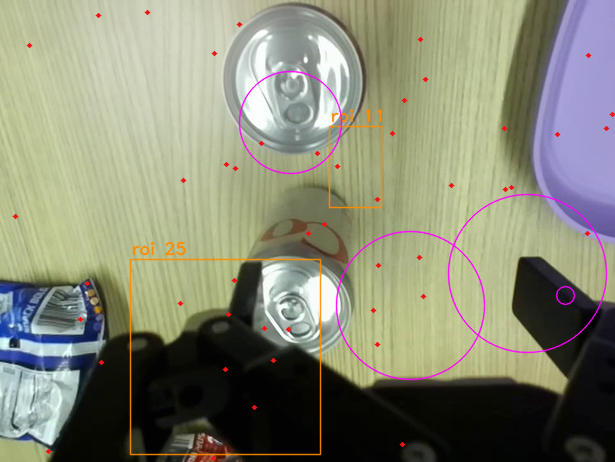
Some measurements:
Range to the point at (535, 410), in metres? Depth: 0.086 metres.
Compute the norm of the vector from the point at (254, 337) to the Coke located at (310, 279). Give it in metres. Roughly 0.098 metres.
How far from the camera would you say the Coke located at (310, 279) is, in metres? The depth is 0.207 metres.
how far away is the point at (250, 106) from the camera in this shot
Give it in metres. Its depth is about 0.182 metres.
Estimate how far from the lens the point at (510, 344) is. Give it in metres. The depth is 0.331 metres.
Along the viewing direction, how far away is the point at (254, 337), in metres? The camera is 0.109 metres from the point at (254, 337).
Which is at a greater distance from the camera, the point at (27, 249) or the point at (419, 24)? The point at (27, 249) lies farther out.
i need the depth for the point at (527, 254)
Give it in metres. Maybe 0.305 metres.
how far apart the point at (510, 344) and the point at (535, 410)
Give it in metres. It's about 0.269 metres.
